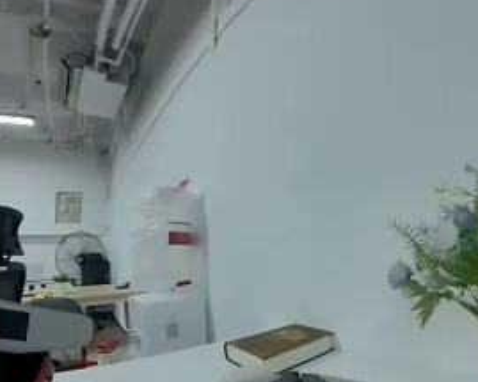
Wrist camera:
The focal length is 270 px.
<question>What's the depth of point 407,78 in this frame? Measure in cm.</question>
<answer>49.2 cm</answer>
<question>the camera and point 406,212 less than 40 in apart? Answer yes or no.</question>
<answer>yes</answer>
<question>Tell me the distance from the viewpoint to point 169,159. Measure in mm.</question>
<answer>1825 mm</answer>
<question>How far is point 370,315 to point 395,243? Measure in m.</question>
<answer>0.167 m</answer>
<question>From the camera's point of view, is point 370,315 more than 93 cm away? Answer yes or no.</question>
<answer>no</answer>
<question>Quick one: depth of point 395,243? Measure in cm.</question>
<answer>46.6 cm</answer>
